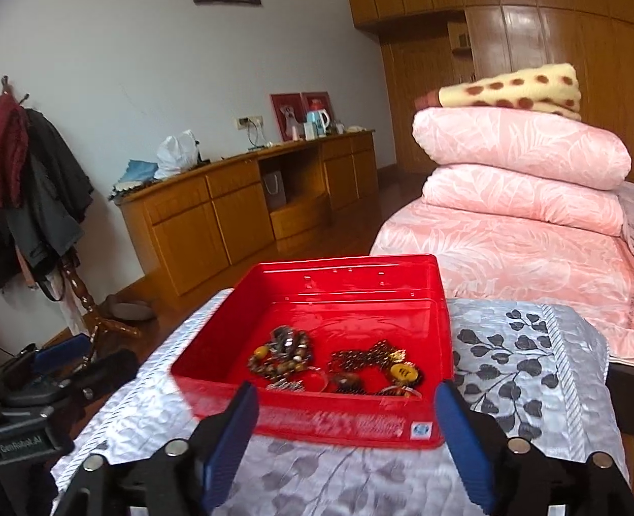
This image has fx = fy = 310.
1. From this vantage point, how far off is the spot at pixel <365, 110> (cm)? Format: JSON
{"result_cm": 343.2}
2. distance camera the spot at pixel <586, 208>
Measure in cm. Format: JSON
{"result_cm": 59.5}
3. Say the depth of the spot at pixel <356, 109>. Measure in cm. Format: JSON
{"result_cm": 329.4}
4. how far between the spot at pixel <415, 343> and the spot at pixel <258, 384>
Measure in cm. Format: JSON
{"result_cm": 17.8}
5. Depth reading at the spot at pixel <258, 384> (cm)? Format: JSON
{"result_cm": 31.0}
